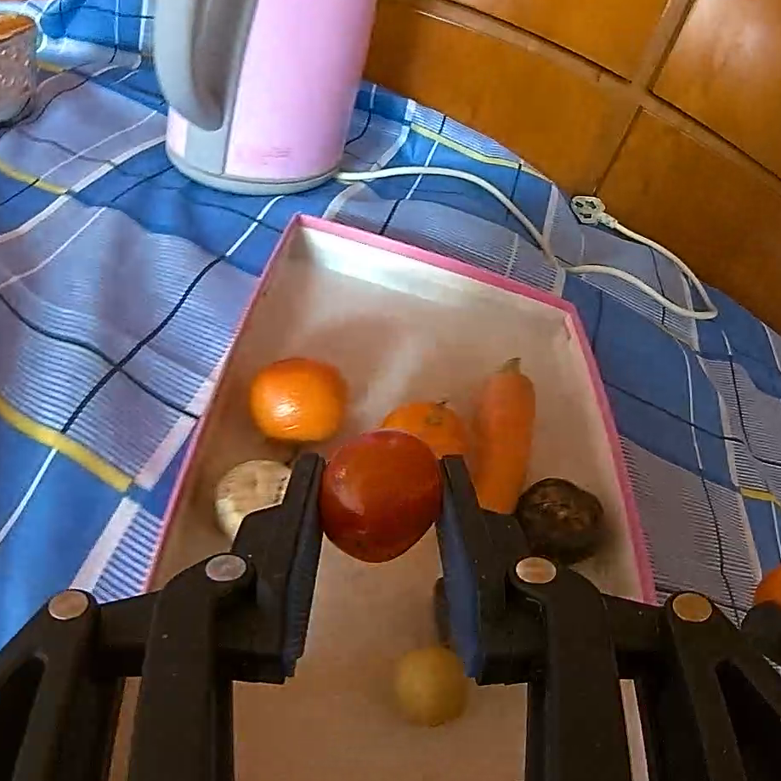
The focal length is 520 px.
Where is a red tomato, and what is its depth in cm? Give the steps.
Position in the image: (383, 484)
Edges: (319, 495), (441, 495)
Apparent span = 441 - 319 = 122 px
Physical span: about 2.6 cm
Distance = focal length * physical span / apparent span = 520 * 2.6 / 122 = 11.1 cm
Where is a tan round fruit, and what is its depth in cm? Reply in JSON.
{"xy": [431, 681], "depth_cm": 13.6}
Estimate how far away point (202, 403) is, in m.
0.216
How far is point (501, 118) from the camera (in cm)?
49.7
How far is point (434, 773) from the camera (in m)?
0.127
